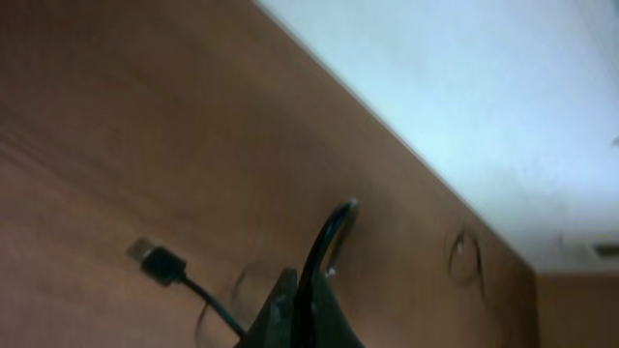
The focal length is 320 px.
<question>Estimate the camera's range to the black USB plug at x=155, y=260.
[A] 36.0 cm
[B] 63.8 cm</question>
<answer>[A] 36.0 cm</answer>
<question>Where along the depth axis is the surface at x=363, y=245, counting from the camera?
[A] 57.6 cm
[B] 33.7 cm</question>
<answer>[A] 57.6 cm</answer>
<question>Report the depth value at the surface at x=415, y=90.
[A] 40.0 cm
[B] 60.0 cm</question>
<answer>[B] 60.0 cm</answer>
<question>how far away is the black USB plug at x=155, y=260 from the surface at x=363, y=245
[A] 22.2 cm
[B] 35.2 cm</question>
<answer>[B] 35.2 cm</answer>
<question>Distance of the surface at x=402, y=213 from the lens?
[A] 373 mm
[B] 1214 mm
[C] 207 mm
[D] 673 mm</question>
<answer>[D] 673 mm</answer>
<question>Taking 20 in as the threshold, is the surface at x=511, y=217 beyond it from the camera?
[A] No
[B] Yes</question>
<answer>[B] Yes</answer>
